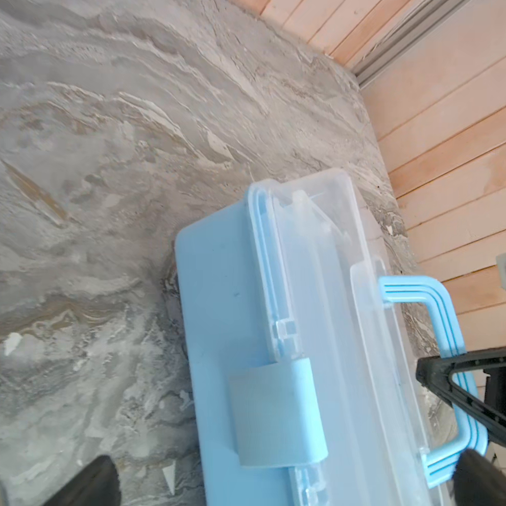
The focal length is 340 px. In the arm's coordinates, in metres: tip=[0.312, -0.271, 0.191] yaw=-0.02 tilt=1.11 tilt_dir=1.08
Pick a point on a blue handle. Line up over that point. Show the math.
Blue handle: pixel (402, 289)
Where the gripper would land: (84, 465)
Gap right in the picture ≈ 0.140 m
Gap up in the picture ≈ 0.102 m
Picture right, in the arm's axes = (cos(yaw), sin(yaw)) = (cos(-0.02), sin(-0.02)) = (1.000, -0.020)
Picture up, in the arm's axes = (-sin(yaw), cos(yaw)) = (0.020, 1.000)
Move = gap right × picture right + gap up × picture up = 0.140 × (1.000, -0.020) + 0.102 × (0.020, 1.000) = (0.142, 0.099) m
Goal = tip + move = (0.312, -0.271) + (0.142, 0.099) = (0.454, -0.172) m
Distance to move = √(0.142² + 0.099²) = 0.173 m
Lined up before moving (within 0.02 m)? 0.173 ≥ 0.02, so no
